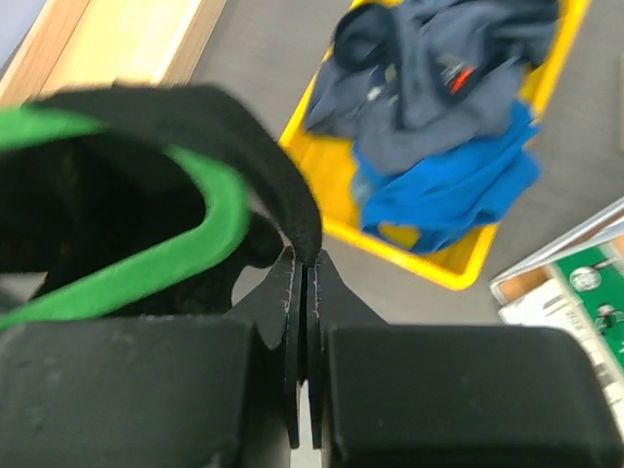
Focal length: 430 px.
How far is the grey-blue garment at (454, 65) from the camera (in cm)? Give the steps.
Real size ≈ 26.6 cm
Edge pixels: (304, 124), (555, 26)
Size in the image = √((555 - 304)² + (124 - 26)²) = 269 px
Depth = focal length · real size / size in the image = 430 · 26.6 / 269 = 42.5 cm
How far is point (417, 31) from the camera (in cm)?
41.6
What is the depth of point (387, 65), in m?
0.435
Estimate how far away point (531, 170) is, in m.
0.402
